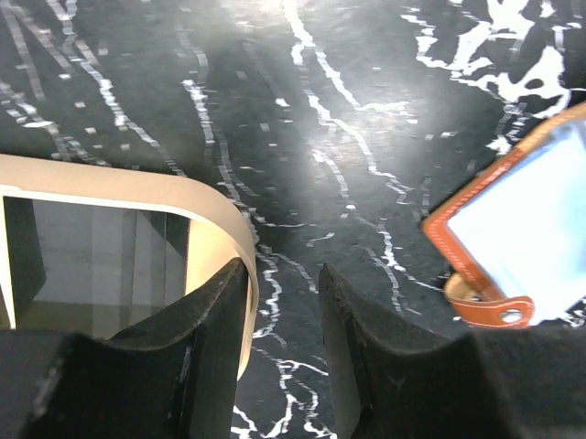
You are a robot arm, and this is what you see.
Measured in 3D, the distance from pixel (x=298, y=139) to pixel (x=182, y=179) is 53 millimetres.
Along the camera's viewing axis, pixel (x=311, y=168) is 165 millimetres out.
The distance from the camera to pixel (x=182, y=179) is 152 millimetres.
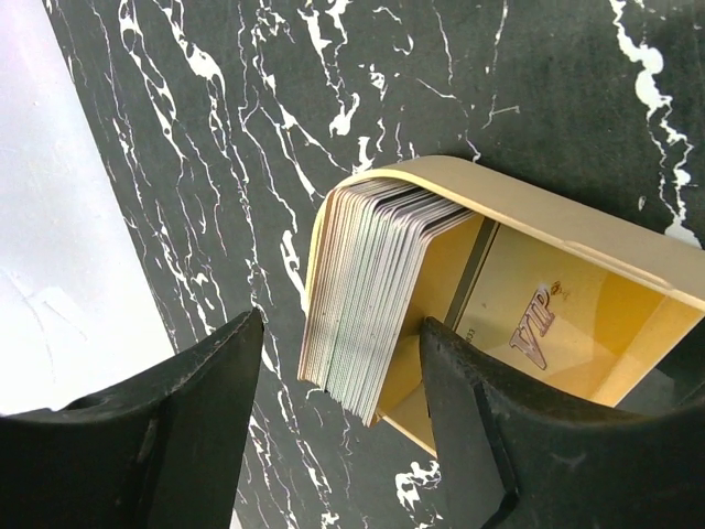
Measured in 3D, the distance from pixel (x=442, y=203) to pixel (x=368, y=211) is 24 millimetres.
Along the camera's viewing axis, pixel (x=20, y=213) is 342 millimetres out.
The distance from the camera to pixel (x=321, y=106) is 198 millimetres.
